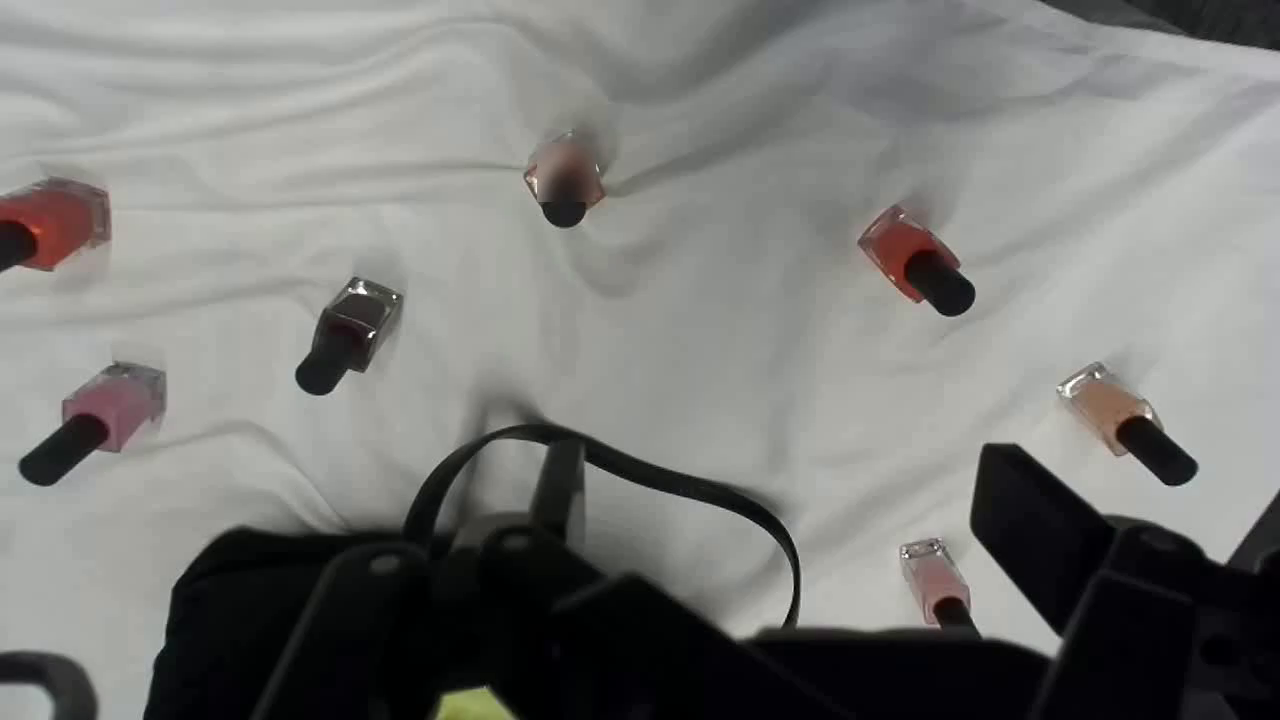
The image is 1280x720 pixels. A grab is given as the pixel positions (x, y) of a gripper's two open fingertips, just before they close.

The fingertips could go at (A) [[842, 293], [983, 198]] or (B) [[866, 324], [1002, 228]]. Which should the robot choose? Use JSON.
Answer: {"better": "B", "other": "slips"}

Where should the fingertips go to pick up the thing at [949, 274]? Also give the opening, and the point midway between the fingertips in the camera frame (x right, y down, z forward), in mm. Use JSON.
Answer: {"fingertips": [[860, 259], [993, 279]], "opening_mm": 62, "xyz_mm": [127, -43, 329]}

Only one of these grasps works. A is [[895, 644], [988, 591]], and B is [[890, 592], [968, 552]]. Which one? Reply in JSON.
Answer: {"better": "B", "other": "misses"}

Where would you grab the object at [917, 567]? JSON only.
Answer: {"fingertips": [[883, 598], [979, 549]]}

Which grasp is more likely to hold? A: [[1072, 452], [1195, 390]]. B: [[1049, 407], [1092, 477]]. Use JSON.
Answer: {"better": "A", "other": "misses"}

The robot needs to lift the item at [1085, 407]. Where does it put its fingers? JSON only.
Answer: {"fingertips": [[1098, 476], [1178, 388]]}

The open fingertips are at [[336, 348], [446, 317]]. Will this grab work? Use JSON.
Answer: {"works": false, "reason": "finger_hits_object"}

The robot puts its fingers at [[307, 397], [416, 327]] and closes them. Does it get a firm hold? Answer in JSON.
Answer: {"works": true}

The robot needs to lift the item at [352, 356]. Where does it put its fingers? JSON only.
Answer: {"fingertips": [[284, 344], [399, 341]]}

